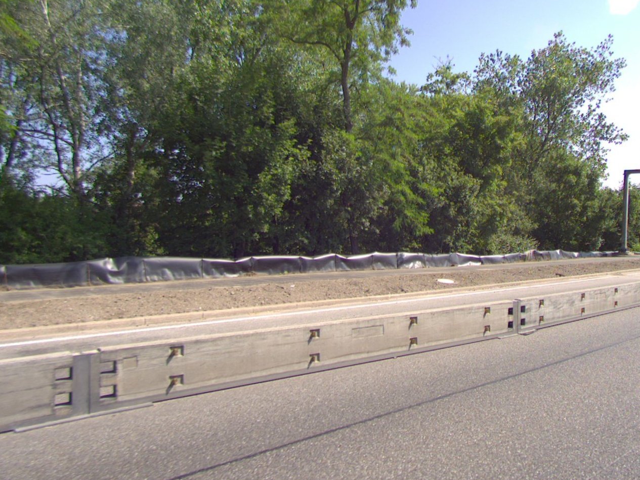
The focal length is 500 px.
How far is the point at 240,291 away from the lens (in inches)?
436

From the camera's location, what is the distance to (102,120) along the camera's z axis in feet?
55.9

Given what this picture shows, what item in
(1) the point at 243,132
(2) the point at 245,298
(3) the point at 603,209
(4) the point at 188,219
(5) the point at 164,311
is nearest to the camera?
(5) the point at 164,311

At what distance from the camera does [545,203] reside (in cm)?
3863

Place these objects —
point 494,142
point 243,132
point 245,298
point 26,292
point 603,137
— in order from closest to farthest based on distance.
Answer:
point 245,298 < point 26,292 < point 243,132 < point 494,142 < point 603,137

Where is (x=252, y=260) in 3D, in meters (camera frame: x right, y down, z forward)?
(-2.06, 0.61, 15.76)

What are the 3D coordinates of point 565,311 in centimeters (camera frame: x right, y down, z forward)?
(430, 122, 845)

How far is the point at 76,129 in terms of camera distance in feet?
65.1

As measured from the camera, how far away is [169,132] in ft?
51.8

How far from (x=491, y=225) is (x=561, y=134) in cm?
1102

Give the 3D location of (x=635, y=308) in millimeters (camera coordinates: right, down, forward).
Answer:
(6692, 1405, 10101)

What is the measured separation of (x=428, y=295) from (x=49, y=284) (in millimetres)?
9208

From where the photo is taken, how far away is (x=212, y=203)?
16554 mm

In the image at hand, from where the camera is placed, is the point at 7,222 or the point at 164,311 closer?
the point at 164,311

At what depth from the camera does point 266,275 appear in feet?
49.5

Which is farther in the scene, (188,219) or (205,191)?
(188,219)

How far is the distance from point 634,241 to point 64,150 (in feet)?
123

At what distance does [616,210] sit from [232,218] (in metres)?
31.6

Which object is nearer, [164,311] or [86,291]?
[164,311]

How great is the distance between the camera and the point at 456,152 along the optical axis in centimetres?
2315

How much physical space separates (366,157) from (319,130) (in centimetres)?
315

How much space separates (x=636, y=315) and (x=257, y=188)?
11343mm

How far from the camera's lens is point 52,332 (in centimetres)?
796
